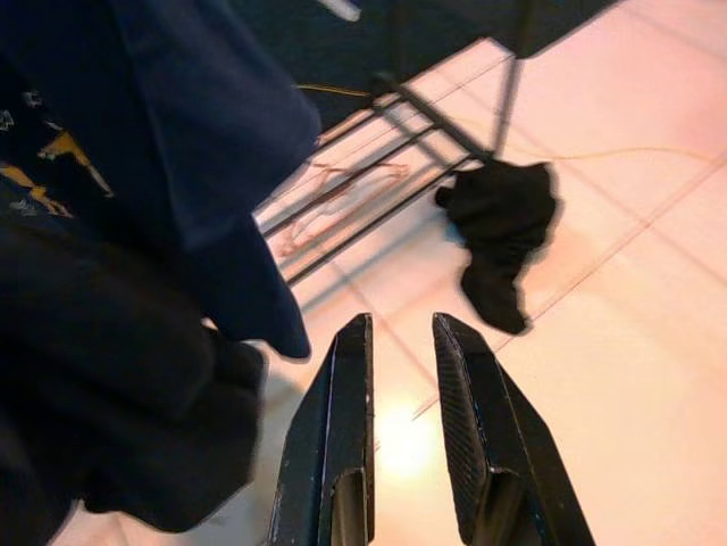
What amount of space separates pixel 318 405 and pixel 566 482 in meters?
0.040

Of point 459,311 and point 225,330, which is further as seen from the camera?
point 459,311

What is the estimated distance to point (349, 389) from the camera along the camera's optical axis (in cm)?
8.1

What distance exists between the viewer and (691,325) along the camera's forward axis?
0.816 meters

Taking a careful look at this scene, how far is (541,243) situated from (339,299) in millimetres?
384

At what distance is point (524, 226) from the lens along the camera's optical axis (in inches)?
32.23

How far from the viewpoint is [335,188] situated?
3.283ft

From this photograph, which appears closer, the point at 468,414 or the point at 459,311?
the point at 468,414

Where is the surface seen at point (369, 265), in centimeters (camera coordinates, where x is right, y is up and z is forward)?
(1.3, 1.0, 89.7)

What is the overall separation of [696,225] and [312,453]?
1044 millimetres

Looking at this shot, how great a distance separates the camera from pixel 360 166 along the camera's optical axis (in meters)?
1.023

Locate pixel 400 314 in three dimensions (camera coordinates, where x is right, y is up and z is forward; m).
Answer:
(0.068, -0.080, 0.853)

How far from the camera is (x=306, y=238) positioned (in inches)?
37.49

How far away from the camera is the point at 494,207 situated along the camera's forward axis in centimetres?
83.0

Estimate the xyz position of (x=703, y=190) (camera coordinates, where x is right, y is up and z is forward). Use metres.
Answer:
(0.666, 0.157, 0.915)

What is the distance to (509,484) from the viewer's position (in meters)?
0.068

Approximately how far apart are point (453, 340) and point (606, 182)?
3.215 feet

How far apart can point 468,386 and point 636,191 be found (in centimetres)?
100.5

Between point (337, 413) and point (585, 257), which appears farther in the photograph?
point (585, 257)

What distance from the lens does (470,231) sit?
87.8 centimetres

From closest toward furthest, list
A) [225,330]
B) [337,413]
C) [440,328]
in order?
[337,413] < [440,328] < [225,330]

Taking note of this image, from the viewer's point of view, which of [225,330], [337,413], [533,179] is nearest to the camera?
[337,413]
